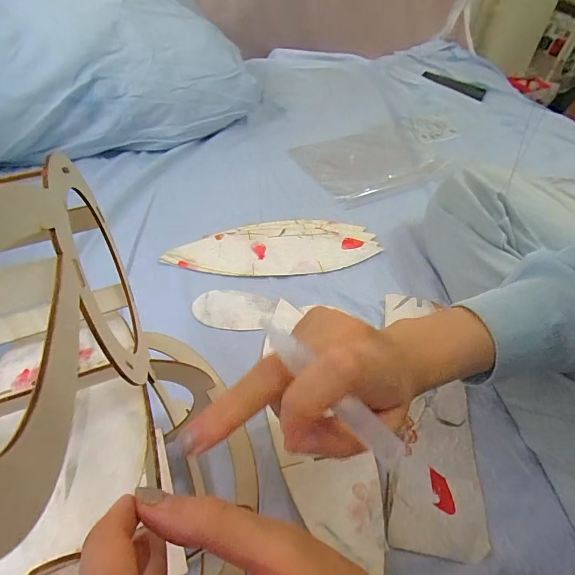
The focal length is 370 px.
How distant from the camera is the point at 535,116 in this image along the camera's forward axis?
85.5 centimetres

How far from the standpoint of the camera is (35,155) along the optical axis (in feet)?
1.835

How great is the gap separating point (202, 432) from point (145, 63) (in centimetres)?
60.2

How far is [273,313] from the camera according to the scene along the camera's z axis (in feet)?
1.389

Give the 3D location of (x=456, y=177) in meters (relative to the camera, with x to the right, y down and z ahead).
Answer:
(0.203, -0.132, 0.451)

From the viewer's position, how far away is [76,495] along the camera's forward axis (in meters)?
0.157

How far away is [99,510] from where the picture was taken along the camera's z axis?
6.04 inches

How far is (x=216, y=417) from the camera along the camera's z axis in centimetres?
16.4

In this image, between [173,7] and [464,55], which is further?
[464,55]

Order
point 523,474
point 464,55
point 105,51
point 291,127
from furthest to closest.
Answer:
1. point 464,55
2. point 291,127
3. point 105,51
4. point 523,474

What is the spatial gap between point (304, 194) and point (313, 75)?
19.74 inches

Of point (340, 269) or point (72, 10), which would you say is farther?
point (72, 10)

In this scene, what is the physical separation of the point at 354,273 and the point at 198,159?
13.60 inches

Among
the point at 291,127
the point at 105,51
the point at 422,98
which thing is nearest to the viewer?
the point at 105,51

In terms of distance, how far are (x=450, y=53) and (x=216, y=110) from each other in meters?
0.808

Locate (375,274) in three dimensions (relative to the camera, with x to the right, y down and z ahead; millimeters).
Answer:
(114, -17, 483)

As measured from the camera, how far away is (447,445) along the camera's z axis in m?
0.337

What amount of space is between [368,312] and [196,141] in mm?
429

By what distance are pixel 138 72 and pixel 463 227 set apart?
515 millimetres

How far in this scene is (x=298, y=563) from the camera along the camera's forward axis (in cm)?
14.4

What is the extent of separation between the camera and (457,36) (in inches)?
41.94

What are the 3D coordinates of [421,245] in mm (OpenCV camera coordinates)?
(187, -59, 523)

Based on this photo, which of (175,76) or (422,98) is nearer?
(175,76)
